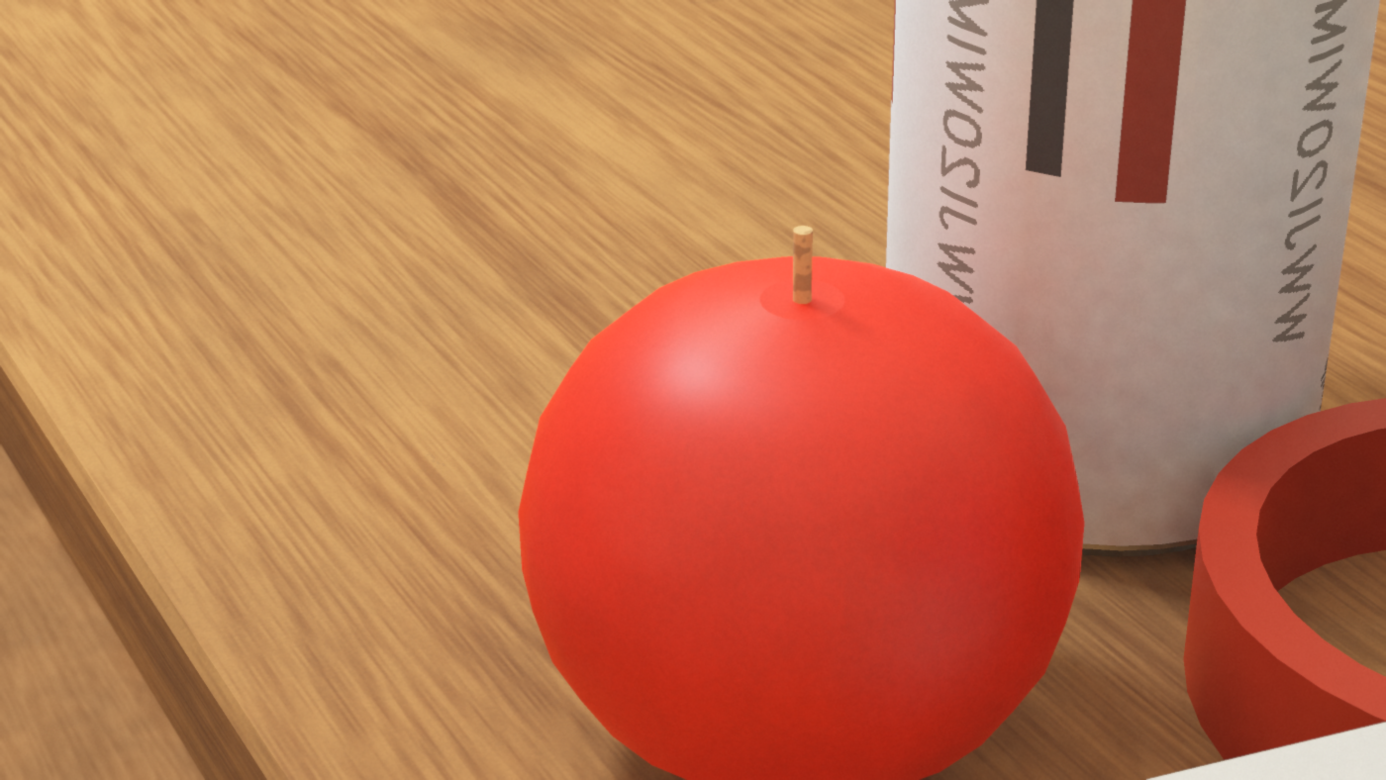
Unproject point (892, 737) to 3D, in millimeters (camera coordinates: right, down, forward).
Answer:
(25, 44, 299)

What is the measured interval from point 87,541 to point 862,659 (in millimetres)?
177

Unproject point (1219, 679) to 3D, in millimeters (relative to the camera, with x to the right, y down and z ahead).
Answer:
(75, 41, 334)

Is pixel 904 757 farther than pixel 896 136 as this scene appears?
No

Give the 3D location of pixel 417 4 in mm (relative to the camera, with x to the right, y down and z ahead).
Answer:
(-70, -98, 592)

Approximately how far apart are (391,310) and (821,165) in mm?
107

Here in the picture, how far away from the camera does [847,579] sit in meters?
0.287

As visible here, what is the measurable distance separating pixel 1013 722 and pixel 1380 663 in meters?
0.059

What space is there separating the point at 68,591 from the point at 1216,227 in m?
1.526

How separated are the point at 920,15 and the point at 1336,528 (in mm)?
107

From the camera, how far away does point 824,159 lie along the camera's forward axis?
511mm

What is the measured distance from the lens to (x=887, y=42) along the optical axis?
567 millimetres

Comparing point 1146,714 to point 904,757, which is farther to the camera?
point 1146,714

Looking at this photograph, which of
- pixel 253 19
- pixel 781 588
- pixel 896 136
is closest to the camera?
pixel 781 588

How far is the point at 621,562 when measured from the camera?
0.295 metres

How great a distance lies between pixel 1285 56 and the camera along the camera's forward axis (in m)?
0.335

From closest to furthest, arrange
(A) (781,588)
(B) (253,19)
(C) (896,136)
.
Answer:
(A) (781,588), (C) (896,136), (B) (253,19)

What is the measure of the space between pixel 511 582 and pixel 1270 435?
0.122 meters

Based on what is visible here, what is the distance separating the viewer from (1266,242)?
13.81 inches

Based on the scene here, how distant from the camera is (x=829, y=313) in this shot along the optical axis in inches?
11.97

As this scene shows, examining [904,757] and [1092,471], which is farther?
[1092,471]

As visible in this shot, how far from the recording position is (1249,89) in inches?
13.20

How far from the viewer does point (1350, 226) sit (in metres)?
0.480
